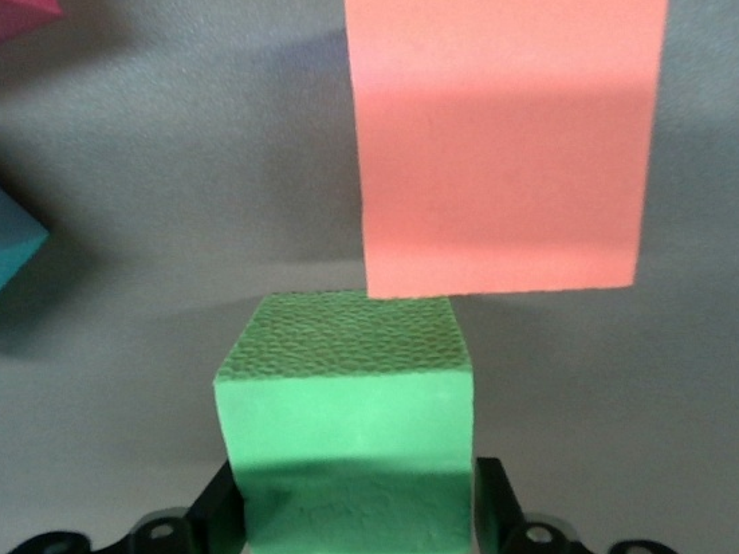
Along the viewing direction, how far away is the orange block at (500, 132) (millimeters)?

101 millimeters

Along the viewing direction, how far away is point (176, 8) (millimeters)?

151 millimeters

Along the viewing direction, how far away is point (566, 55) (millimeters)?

97 millimeters

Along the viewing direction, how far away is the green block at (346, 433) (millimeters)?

126 millimeters

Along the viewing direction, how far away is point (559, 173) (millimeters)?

103 millimeters

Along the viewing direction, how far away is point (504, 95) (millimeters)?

99 millimeters

